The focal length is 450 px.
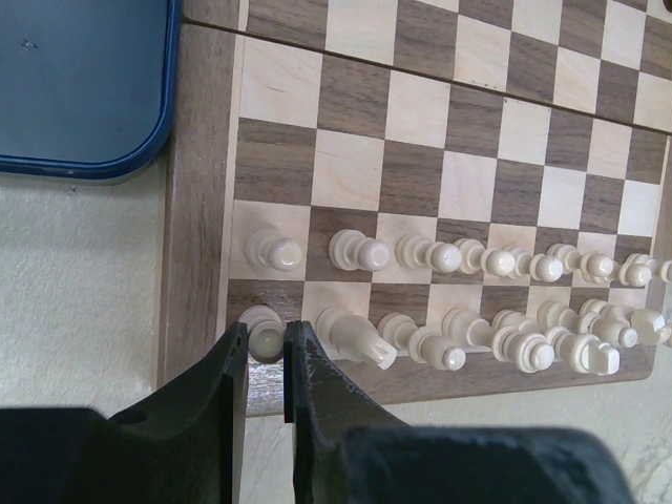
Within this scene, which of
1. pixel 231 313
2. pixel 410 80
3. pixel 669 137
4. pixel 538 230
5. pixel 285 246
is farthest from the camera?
pixel 669 137

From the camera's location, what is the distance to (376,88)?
0.600ft

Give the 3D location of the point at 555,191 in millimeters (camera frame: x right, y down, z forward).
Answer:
(109, -30, 234)

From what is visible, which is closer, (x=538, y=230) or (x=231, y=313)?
(x=231, y=313)

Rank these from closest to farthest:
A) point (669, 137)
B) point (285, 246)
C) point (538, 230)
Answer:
1. point (285, 246)
2. point (538, 230)
3. point (669, 137)

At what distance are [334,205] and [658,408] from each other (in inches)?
12.17

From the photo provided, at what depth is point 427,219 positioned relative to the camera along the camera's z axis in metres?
0.201

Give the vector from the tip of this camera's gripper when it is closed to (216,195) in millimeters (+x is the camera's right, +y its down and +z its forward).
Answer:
(-22, -46, 11)

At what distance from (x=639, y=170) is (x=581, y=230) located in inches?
2.13

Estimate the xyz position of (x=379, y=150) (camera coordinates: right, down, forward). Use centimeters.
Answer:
(1.7, -4.1, 18.6)

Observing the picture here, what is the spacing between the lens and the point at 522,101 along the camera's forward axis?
218 mm

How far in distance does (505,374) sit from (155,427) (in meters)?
0.204

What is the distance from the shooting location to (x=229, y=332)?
0.128 m

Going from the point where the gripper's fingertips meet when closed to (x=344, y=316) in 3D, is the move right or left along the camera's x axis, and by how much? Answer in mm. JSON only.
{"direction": "right", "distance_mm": 23}

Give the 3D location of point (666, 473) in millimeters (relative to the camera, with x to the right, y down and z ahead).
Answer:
(243, 164, 351)

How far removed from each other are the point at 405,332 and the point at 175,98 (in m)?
0.126

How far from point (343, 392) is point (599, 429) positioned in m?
0.296

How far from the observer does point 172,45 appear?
0.449ft

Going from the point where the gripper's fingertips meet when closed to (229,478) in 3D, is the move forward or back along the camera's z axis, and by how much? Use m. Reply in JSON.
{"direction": "back", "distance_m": 0.060}

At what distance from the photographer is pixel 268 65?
0.162 meters

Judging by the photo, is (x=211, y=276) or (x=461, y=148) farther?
(x=461, y=148)

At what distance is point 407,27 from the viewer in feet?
0.614

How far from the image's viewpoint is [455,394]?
0.219m

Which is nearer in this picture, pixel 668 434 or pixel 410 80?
pixel 410 80

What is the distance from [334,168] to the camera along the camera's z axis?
178 millimetres

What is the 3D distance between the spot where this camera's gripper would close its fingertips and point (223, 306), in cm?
2.8

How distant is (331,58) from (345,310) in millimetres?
98
